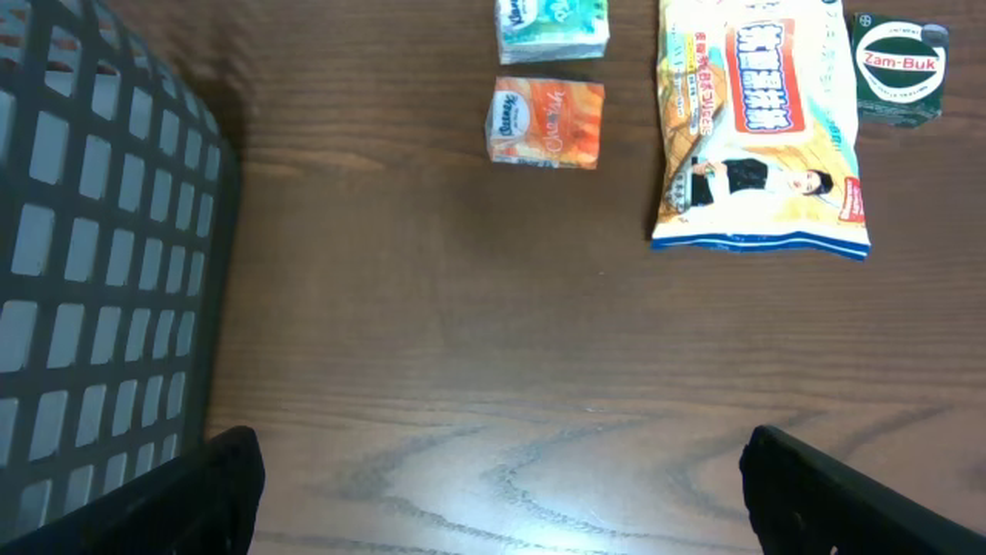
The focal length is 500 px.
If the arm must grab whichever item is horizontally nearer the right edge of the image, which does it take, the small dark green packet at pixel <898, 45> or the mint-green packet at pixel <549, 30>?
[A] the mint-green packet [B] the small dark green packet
[B]
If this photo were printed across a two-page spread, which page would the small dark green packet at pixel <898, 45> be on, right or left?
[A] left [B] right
[B]
